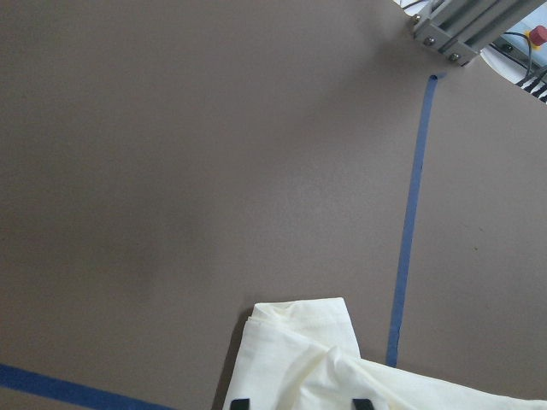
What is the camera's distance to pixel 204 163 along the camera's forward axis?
0.913 ft

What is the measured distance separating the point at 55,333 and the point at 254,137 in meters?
0.180

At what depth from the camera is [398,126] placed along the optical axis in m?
0.359

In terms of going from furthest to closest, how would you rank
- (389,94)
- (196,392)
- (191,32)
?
(389,94) → (191,32) → (196,392)

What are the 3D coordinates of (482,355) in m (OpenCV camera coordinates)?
(0.170, 0.121, 0.323)

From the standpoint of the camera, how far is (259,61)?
0.320 metres

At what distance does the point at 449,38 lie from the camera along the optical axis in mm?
383

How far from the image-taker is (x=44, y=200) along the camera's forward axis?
234 millimetres

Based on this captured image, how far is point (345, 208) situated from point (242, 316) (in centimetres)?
11.7

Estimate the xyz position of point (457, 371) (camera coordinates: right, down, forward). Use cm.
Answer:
(14.3, 12.8, 30.9)

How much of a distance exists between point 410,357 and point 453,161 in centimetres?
18.5

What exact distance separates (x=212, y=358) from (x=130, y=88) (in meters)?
0.187

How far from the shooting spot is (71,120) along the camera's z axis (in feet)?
0.827

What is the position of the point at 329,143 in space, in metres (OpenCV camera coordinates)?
(0.045, -0.052, 0.324)

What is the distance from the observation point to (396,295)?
307 mm

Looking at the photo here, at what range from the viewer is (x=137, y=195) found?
255mm

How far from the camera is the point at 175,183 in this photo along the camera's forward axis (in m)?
0.266

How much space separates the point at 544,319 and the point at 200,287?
0.319 meters

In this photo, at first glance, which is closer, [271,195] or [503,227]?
[271,195]

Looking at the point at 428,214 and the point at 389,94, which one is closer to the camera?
the point at 428,214

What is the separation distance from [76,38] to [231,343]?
0.748ft

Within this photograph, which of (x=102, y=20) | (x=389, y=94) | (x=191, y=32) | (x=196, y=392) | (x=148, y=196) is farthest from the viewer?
(x=389, y=94)

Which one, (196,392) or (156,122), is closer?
(196,392)
